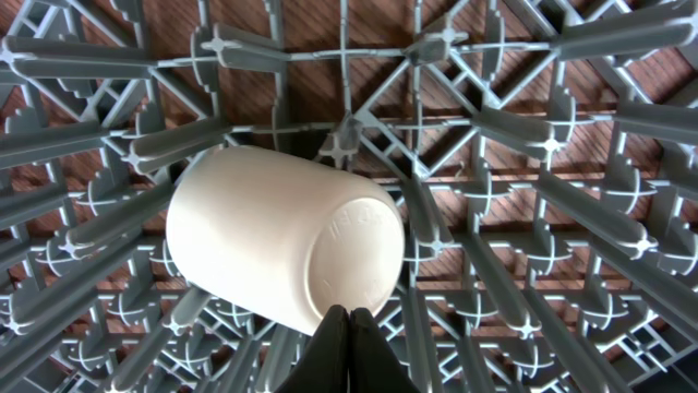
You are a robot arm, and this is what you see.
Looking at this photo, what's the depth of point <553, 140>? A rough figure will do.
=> 12 cm
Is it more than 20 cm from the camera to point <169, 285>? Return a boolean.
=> true
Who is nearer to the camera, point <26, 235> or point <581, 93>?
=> point <581, 93>
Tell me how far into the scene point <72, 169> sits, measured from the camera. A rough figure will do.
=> 23 cm
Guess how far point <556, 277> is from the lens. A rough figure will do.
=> 22 cm
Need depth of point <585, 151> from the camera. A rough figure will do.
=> 19 cm
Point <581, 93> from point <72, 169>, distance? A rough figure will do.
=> 31 cm
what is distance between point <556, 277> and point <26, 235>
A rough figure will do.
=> 35 cm
